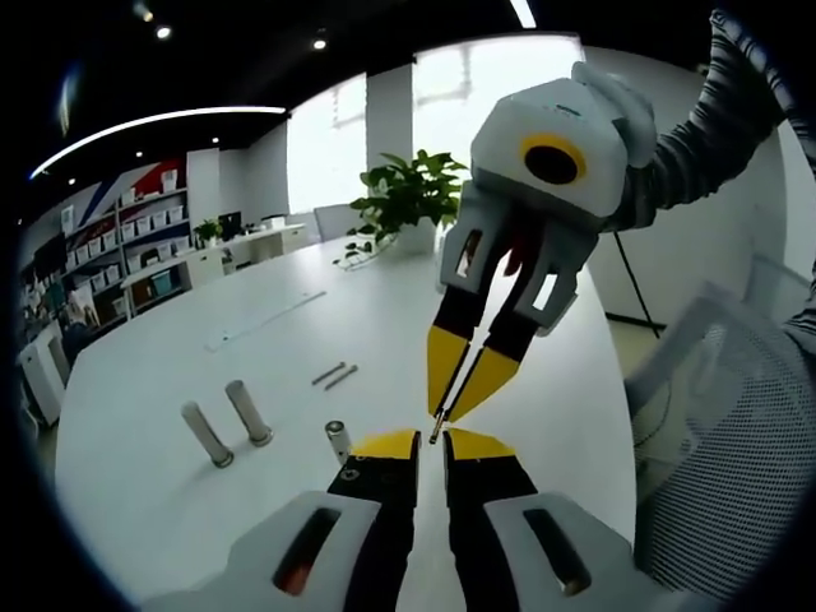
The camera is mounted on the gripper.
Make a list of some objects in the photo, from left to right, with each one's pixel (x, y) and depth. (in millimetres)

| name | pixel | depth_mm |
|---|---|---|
| green potted plant | [208, 232] | 2219 |
| metal cylinder | [259, 434] | 194 |
| metal cylinder | [338, 436] | 149 |
| green potted plant | [406, 202] | 788 |

